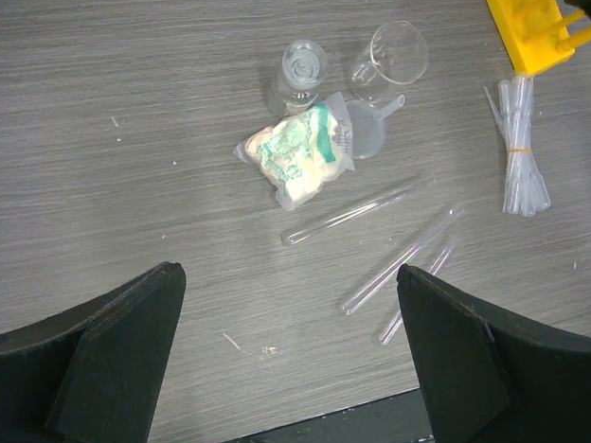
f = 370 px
[request] Can you tell how far the point at column 52, row 220 is from the camera (centimetres)?
[reply] It's roughly 34.4 centimeters from the lens.
[request] Does the point at column 542, row 104 sit beyond the 20 centimeters mark from the camera? Return a boolean.
[reply] True
[request] As seen in the photo, which lies farther from the camera: the point at column 581, row 64 or the point at column 28, row 320?
[reply] The point at column 581, row 64 lies farther out.
[request] How much is the distance from the point at column 542, row 104 to the point at column 52, row 220 (centimetres)?
[reply] 55.6 centimeters or so.
[request] What depth does the camera see the point at column 348, row 358 at (centimetres)?
[reply] The point at column 348, row 358 sits about 39.9 centimeters away.
[request] Work out how far the point at column 81, row 32 is from the camera's viewpoint. Report lengths in centimetres.
[reply] I'd estimate 35.0 centimeters.
